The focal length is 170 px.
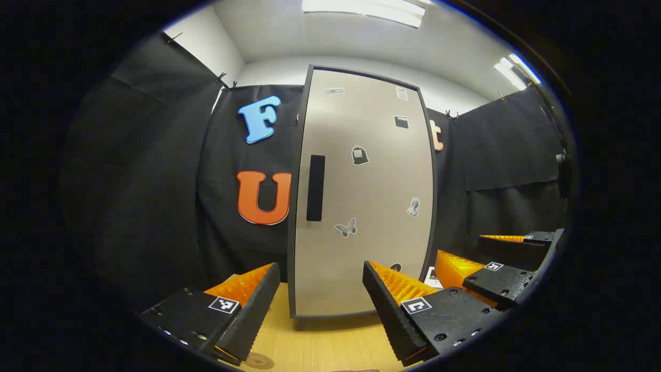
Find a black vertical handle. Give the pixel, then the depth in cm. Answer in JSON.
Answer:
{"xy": [316, 188], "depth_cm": 32.4}

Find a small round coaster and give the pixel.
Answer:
[257,361]

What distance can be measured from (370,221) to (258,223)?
0.556 meters

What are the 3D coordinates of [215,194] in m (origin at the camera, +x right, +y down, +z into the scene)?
(-0.567, 0.043, 0.687)

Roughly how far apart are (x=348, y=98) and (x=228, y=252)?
35.04 inches

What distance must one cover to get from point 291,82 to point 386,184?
115.8 centimetres

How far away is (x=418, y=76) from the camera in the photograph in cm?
110.5

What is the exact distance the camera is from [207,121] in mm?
694

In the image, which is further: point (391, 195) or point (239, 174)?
point (239, 174)

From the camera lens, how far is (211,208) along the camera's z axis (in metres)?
0.671

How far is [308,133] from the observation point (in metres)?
0.343

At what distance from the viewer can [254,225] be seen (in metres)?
0.692

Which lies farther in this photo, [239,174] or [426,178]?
[239,174]

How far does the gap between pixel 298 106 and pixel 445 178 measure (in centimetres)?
106.3

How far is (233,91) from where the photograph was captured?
0.818m

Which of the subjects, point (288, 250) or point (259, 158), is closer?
point (288, 250)

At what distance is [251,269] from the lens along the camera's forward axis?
66.7 cm

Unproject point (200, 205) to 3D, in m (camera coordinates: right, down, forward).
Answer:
(-0.659, 0.111, 0.665)

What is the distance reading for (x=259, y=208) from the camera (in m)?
0.711
